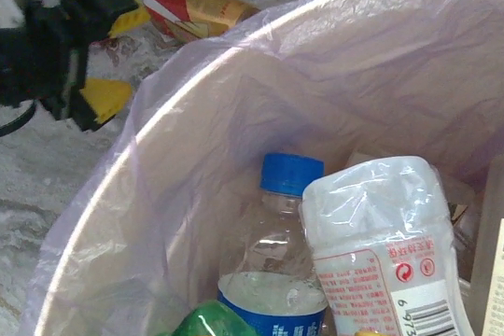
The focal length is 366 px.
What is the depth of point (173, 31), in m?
0.46
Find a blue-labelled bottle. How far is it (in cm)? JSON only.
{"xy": [275, 299], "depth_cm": 16.7}
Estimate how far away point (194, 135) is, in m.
0.13
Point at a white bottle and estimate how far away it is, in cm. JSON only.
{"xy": [387, 260], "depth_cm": 12.6}
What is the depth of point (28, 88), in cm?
29.8
